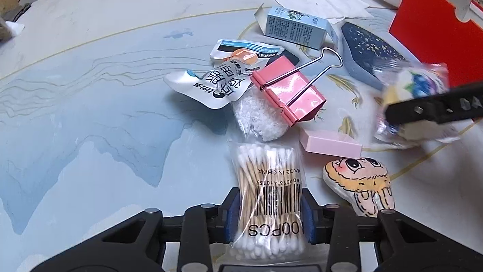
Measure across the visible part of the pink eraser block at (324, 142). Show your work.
Physical span ≈ 4.5 cm
Edge pixels: (299, 138), (361, 148)
Span in the image = √((361 - 299)² + (148 - 138)²) = 63 px
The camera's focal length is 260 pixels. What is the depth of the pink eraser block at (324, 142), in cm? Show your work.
Distance = focal length × physical span / span in the image = 260 × 4.5 / 63 = 18.6 cm
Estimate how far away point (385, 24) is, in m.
0.39
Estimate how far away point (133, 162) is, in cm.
17.7
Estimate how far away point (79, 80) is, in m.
0.22
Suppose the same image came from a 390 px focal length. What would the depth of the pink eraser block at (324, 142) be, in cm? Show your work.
Distance = focal length × physical span / span in the image = 390 × 4.5 / 63 = 27.9 cm
